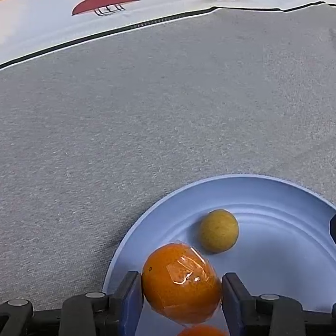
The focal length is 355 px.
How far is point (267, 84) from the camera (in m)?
0.339
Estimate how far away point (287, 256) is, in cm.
24.8
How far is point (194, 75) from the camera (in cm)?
32.5
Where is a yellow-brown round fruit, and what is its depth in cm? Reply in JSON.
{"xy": [218, 230], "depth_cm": 22.9}
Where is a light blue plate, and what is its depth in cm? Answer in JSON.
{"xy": [283, 257], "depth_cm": 24.7}
